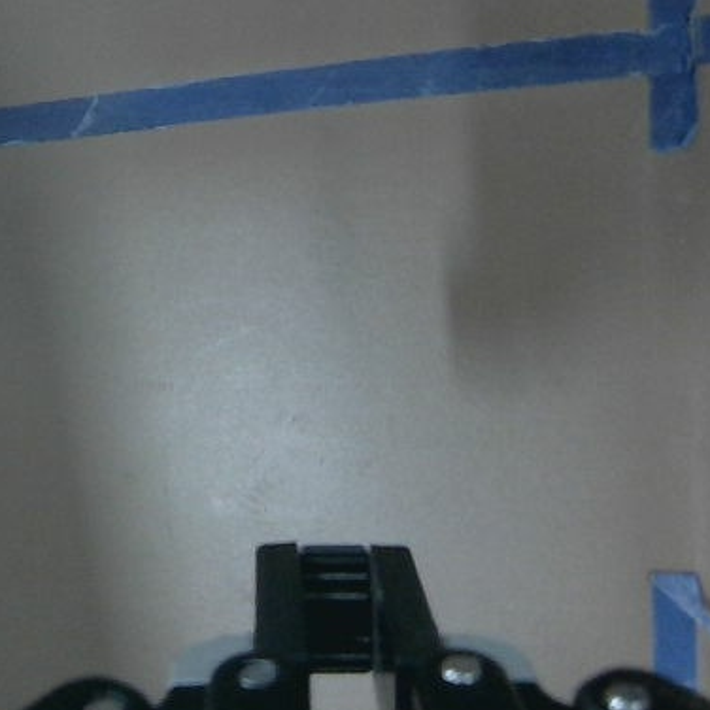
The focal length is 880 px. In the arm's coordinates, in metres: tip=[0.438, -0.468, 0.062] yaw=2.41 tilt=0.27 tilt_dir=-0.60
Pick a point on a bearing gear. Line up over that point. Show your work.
Bearing gear: at (338, 561)
Going straight down, the gripper lands at: (332, 601)
Gap right in the image ~ 0.003 m
Gap up in the image ~ 0.010 m
Image right, in the arm's axes = (cos(yaw), sin(yaw)) = (cos(2.41), sin(2.41)) = (-0.744, 0.668)
Image up, in the arm's axes = (-sin(yaw), cos(yaw)) = (-0.668, -0.744)
Move = gap right * image right + gap up * image up = 0.003 * (-0.744, 0.668) + 0.010 * (-0.668, -0.744) = (-0.009, -0.005) m
Goal = tip + move = (0.438, -0.468) + (-0.009, -0.005) = (0.429, -0.473) m
Distance to move = sqrt((-0.009)**2 + (-0.005)**2) = 0.010 m
Lined up before moving (within 0.02 m)? 0.010 < 0.02, so yes
